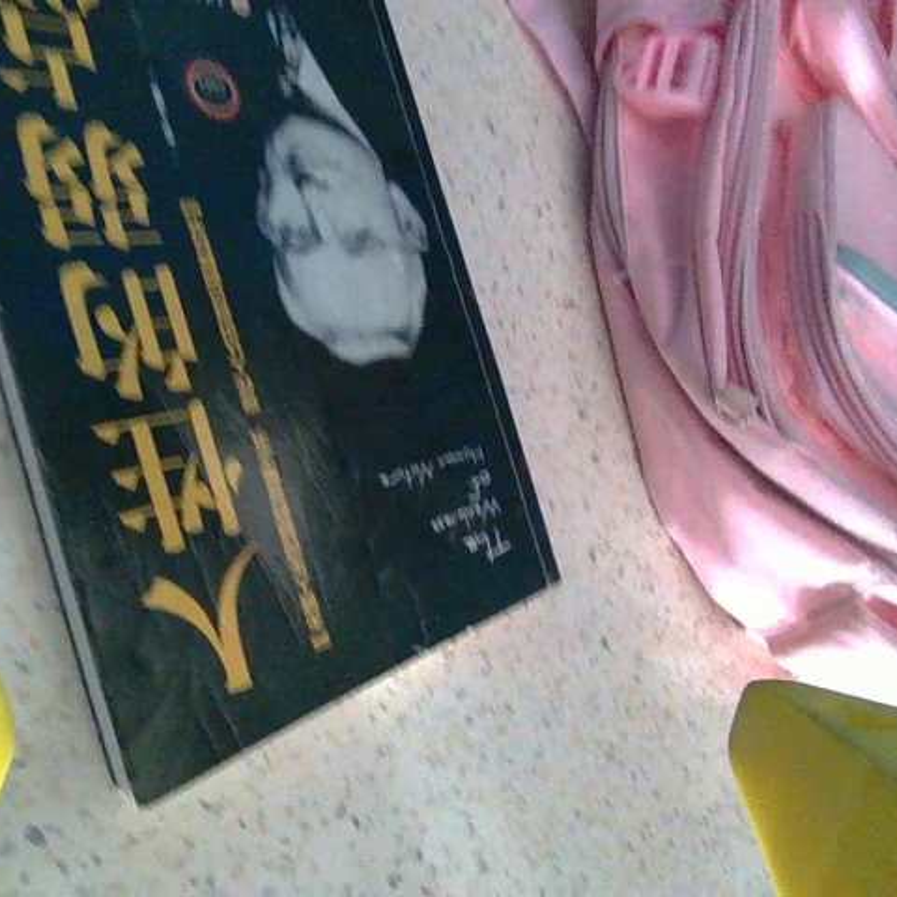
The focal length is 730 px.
<question>How far off is the black book from the hand's fingertips? [inches] Tell me briefly.</question>
<answer>About 4.3 inches.</answer>
<question>I need the approach-axis distance from the fingertips to the student bag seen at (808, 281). [inches] Tell me briefly.</question>
<answer>7.6 inches.</answer>
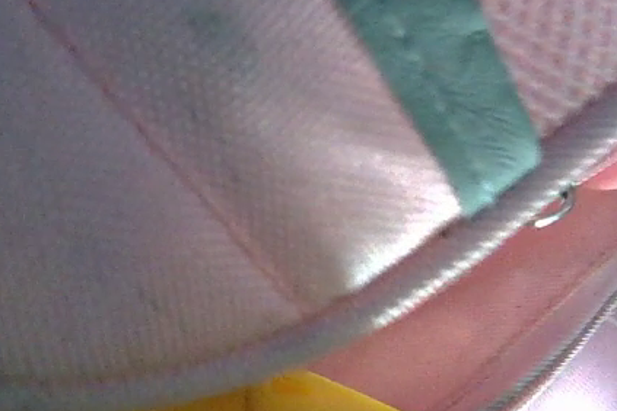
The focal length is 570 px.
<question>How far off is the pink bag seen at (63, 121) from the hand's fingertips? [inches] Tell me briefly.</question>
<answer>About 2.2 inches.</answer>
